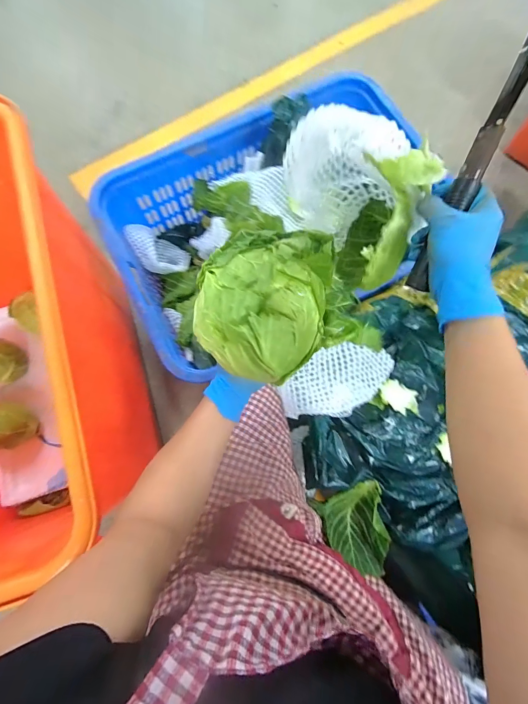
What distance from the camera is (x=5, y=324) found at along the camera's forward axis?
1094 millimetres

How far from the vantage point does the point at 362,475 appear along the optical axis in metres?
0.577

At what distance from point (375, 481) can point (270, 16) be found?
6.936ft

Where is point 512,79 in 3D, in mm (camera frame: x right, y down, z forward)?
(230, -253, 297)

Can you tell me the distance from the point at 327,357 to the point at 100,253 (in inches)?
26.20

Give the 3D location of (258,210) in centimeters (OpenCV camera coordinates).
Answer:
(-1.2, -32.4, 73.4)

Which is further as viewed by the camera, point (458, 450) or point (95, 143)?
point (95, 143)

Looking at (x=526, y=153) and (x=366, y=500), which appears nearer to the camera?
(x=366, y=500)

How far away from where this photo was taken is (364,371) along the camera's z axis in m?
0.575

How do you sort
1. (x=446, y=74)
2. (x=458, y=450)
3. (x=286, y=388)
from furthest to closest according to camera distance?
(x=446, y=74) > (x=286, y=388) > (x=458, y=450)

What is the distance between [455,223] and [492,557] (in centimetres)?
27.5

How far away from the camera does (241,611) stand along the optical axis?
0.754ft

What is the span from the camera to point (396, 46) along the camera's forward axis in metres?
1.329

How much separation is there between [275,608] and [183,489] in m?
0.159

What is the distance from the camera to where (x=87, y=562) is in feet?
0.870

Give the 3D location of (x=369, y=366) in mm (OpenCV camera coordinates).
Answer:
(189, 26, 576)

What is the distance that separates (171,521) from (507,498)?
296mm

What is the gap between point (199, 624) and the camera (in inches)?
8.47

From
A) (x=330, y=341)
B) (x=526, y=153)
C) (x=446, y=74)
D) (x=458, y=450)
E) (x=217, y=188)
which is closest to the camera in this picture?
(x=458, y=450)

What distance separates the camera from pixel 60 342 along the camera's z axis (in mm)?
455

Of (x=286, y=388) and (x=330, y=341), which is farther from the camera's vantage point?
(x=286, y=388)

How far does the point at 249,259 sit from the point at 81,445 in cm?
33.4

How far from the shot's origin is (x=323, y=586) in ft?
1.479
